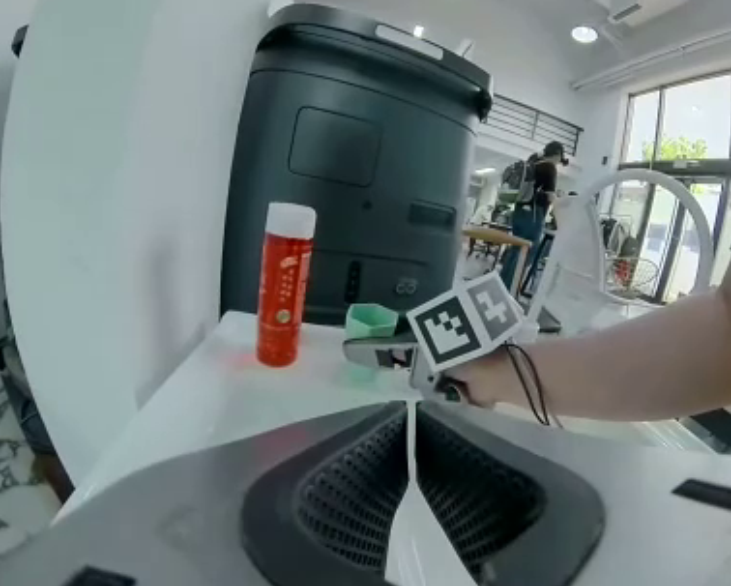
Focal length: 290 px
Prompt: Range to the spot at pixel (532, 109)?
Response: About 4798 mm

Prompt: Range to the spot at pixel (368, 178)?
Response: About 518 mm

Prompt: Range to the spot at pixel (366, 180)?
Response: About 518 mm

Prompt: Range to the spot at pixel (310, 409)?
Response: About 321 mm

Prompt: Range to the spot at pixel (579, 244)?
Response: About 872 mm

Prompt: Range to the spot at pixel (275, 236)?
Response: About 333 mm

